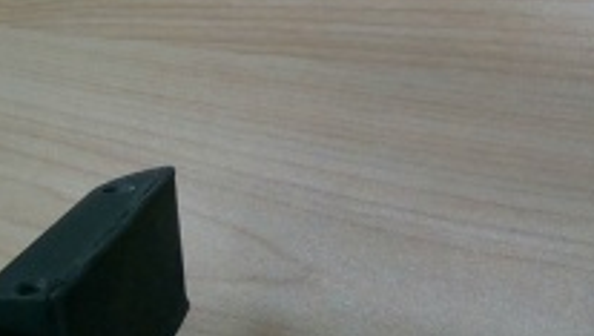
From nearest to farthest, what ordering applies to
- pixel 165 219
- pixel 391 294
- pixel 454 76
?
pixel 165 219, pixel 391 294, pixel 454 76

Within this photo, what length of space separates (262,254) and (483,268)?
0.136 feet

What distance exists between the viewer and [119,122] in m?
0.147

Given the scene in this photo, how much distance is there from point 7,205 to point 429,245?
9.2 cm

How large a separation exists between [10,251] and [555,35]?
0.123 meters

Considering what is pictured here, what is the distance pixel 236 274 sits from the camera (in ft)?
0.393

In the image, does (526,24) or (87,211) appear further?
(526,24)

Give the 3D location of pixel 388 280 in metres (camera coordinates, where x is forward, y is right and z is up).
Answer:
(0.111, 0.017, -0.020)

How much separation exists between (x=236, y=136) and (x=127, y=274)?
6.2cm

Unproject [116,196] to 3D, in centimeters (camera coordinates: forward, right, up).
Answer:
(8.5, -2.3, -0.4)

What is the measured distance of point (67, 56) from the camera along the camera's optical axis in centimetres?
16.4

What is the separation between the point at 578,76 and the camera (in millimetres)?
122

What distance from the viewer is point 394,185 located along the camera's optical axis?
0.395ft

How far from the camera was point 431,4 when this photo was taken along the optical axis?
0.142 metres

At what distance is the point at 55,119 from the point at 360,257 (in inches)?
3.25

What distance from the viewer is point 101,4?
171 mm

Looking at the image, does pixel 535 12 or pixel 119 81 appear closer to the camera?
pixel 535 12

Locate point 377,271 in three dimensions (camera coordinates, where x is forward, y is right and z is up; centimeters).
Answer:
(11.2, 1.5, -1.9)

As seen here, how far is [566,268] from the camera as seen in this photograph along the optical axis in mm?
103

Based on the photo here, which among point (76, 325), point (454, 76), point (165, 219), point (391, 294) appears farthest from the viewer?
point (454, 76)

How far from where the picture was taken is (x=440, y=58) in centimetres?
13.3

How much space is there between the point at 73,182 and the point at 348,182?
61 mm

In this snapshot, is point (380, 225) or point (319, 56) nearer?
point (380, 225)
